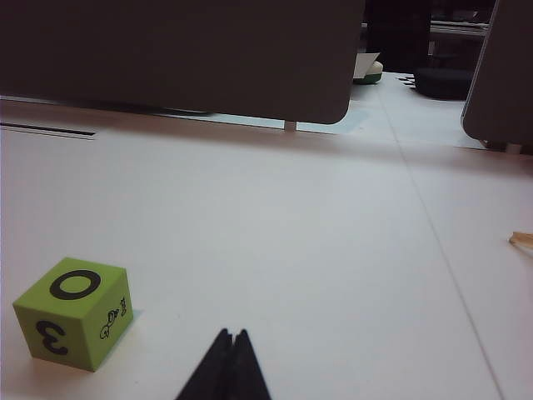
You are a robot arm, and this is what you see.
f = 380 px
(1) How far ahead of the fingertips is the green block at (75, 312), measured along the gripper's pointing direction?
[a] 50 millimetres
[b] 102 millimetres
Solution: [b]
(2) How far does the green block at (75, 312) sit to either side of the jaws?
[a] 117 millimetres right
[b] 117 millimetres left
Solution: [b]
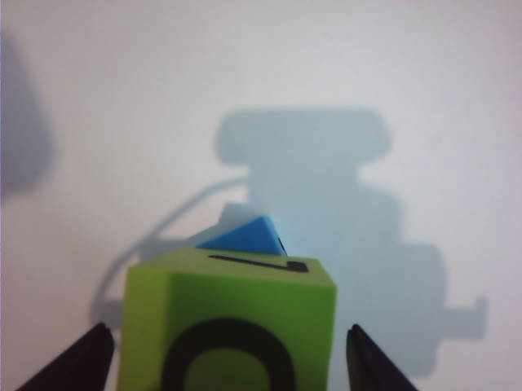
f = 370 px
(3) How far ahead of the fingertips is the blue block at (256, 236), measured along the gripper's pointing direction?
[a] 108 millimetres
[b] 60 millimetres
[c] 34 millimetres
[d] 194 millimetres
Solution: [b]
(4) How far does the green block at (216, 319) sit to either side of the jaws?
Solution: 2 millimetres left
